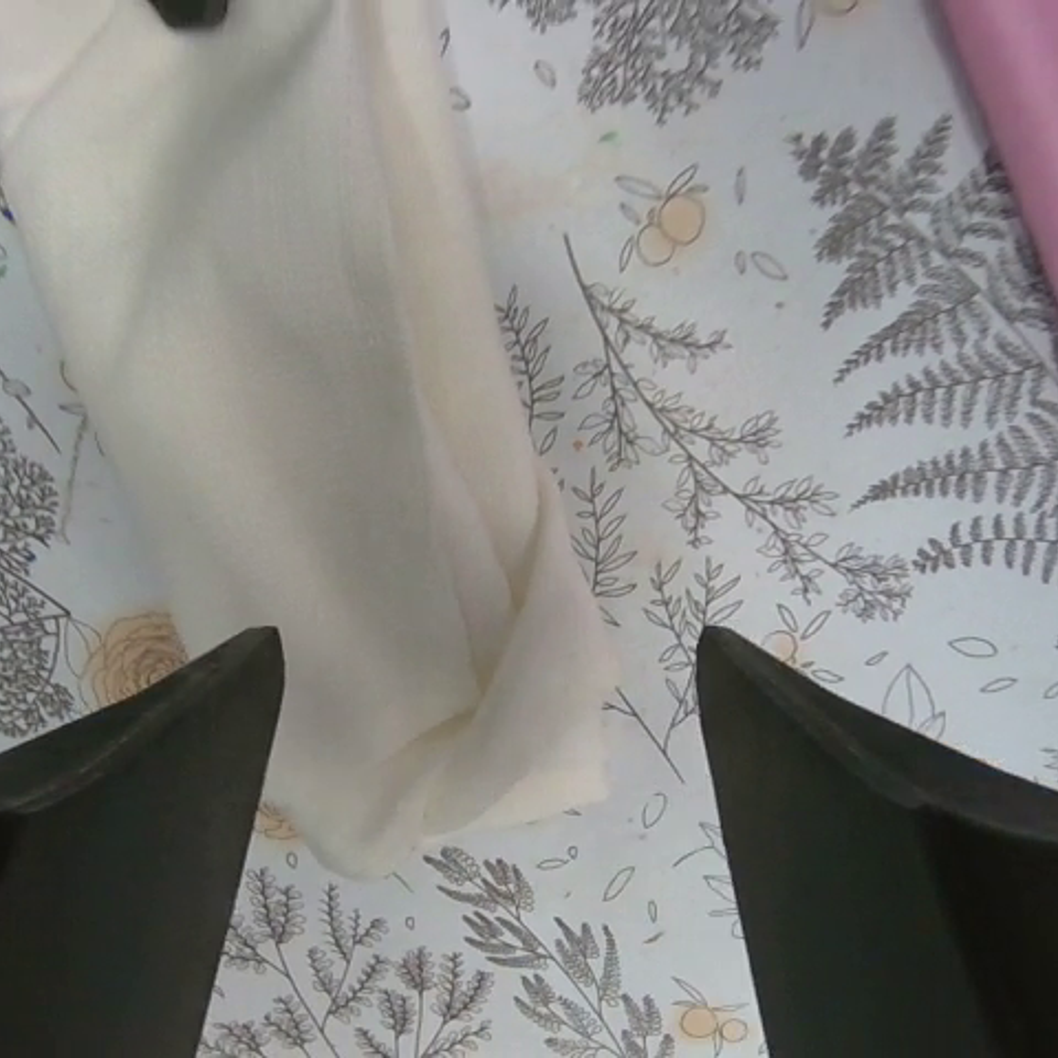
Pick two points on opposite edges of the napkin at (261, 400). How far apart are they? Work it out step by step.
Real span ≈ 8.7 cm
Opposite edges: (109, 455), (493, 318)
Apparent span = √((493 - 109)² + (455 - 318)²) = 408 px
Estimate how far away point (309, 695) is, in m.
0.20
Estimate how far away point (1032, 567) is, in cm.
20.9
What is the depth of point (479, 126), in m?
0.18
